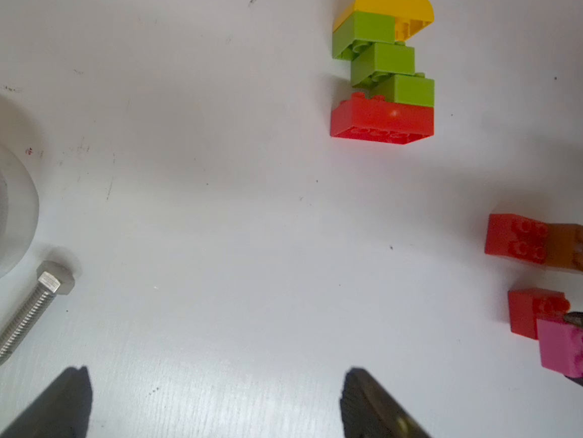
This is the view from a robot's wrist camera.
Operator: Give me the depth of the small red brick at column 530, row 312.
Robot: 12.4 inches
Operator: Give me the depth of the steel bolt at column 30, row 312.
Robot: 7.2 inches
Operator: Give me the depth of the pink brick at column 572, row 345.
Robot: 11.3 inches
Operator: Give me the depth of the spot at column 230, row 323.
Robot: 9.5 inches
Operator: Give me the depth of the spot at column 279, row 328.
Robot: 10.1 inches
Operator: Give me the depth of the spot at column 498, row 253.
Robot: 12.4 inches
